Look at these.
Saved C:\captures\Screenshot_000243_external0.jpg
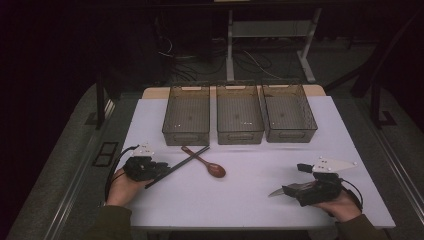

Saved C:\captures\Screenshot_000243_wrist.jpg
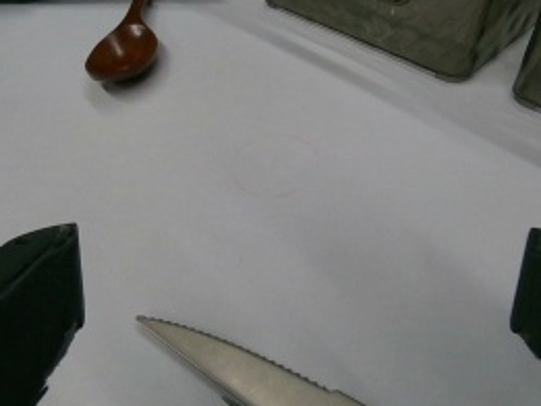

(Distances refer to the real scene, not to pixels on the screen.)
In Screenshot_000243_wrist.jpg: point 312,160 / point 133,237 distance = 84 millimetres
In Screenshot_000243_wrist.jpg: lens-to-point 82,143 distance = 227 millimetres
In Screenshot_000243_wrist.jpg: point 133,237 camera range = 184 millimetres
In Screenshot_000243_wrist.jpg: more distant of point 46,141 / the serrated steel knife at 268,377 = Point 46,141
